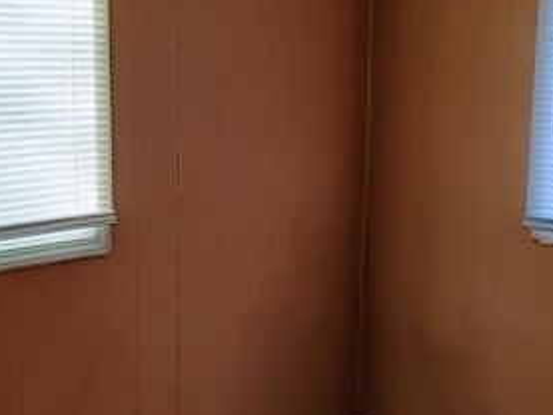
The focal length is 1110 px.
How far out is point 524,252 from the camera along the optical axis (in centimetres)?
364

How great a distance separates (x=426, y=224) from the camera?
154 inches

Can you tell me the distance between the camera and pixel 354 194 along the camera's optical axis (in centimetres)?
408

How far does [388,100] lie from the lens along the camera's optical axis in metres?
3.99

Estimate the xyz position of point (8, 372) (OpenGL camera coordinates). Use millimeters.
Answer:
(-726, -448, -3037)

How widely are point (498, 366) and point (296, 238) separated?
82 cm

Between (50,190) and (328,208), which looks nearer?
(50,190)

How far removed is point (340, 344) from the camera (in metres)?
4.12

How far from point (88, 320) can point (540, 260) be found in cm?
146

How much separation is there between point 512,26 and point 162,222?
1.29 m

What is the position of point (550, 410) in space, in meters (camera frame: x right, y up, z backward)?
(0.90, -0.67, -3.63)

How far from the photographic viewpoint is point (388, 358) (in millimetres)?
4111

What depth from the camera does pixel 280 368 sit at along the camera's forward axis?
389 cm

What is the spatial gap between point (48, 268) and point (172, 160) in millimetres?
532

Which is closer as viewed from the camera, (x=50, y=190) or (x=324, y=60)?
(x=50, y=190)

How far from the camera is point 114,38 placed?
317 cm

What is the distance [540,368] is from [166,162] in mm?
1399

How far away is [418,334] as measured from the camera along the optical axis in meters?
3.99

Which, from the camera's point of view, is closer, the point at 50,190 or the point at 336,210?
the point at 50,190

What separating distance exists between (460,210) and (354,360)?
77 cm

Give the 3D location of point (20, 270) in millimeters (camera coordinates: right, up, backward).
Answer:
(-689, -170, -3025)
